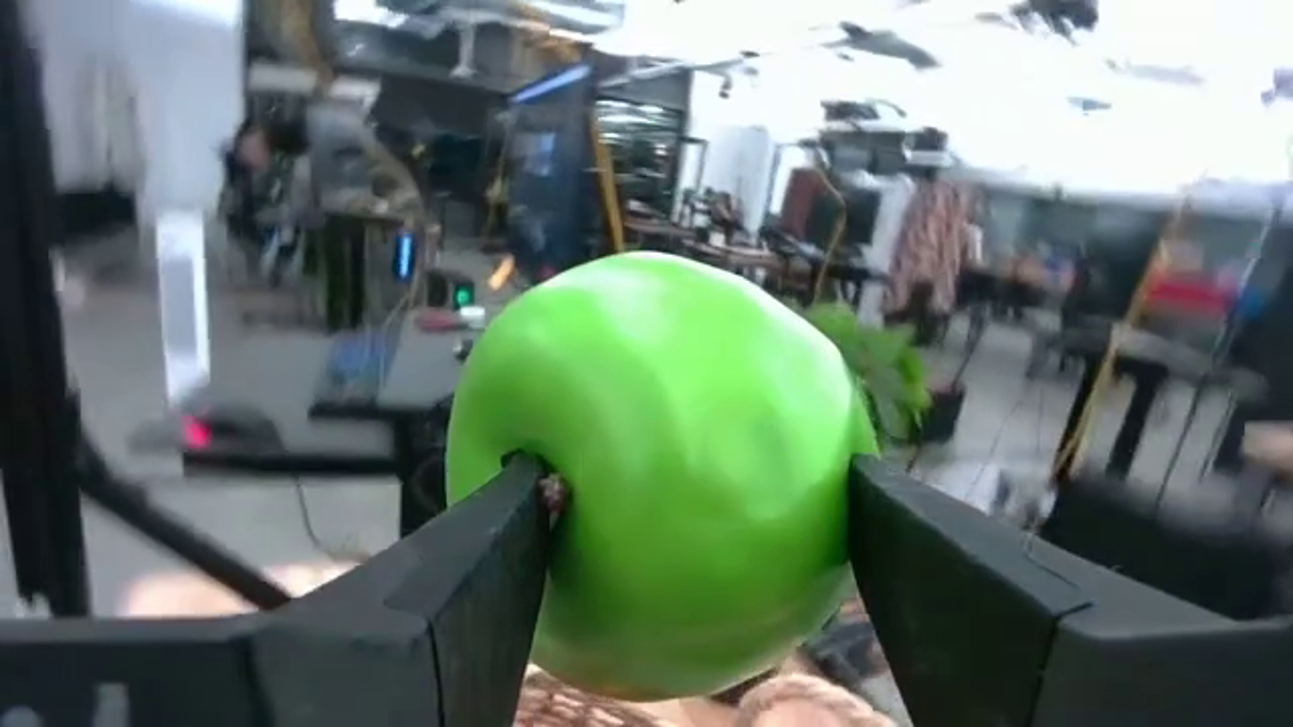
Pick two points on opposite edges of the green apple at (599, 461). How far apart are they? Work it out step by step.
True size: about 7.1 cm
Opposite edges: (453, 413), (847, 543)
Size in pixels = sqrt((847 - 453)^2 + (543 - 413)^2) = 415 px
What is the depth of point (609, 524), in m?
0.096
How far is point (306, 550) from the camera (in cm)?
82.2
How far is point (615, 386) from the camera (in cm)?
9.9
